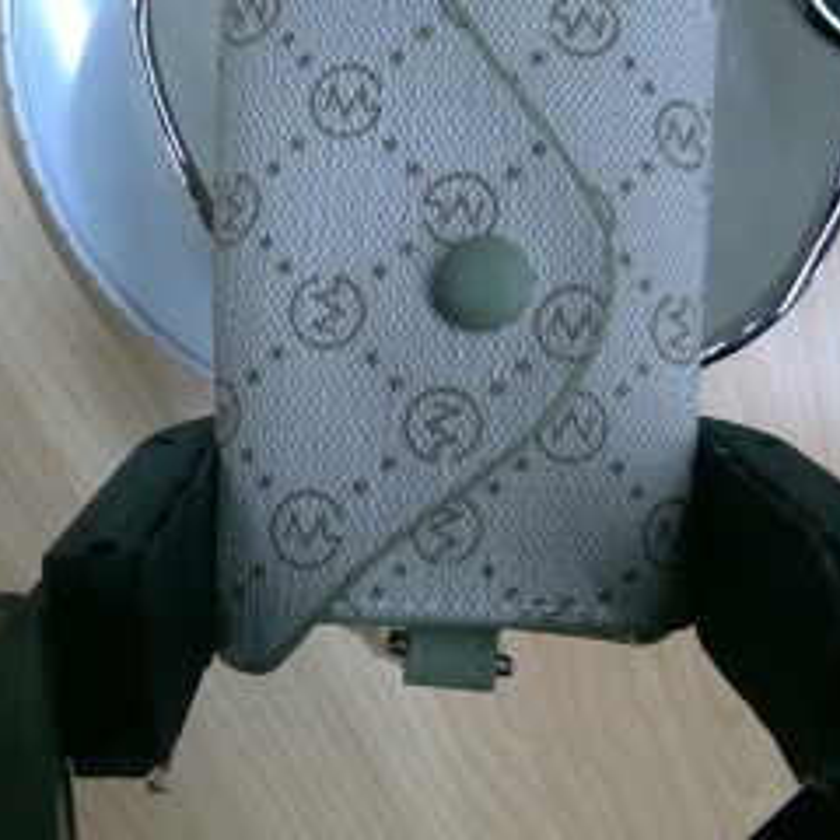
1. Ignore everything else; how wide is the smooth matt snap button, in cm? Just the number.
1.1
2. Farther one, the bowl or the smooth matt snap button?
bowl
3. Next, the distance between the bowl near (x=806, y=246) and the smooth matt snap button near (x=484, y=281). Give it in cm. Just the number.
8.5
